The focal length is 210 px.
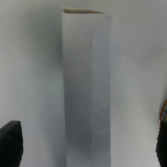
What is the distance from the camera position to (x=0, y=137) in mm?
95

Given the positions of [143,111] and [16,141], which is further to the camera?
[143,111]

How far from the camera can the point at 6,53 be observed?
0.613 feet

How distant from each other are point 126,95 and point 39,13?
0.106 m

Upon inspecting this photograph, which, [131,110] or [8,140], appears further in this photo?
[131,110]

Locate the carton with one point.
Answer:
(87, 69)

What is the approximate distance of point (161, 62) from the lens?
0.192 m

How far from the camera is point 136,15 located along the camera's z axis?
188 mm

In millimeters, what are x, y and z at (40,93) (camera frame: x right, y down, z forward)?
(-39, 9, 191)

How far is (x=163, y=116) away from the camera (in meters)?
0.184

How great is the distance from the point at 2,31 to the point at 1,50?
0.053 feet

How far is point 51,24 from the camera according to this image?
0.609 feet

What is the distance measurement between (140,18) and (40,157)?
154 millimetres

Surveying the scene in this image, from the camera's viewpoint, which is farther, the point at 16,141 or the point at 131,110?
the point at 131,110

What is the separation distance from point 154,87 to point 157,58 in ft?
0.086

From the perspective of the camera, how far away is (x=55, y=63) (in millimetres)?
189

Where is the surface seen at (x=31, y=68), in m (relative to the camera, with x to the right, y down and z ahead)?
(-0.046, -0.013, 0.189)

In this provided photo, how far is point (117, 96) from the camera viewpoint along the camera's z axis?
19.4cm
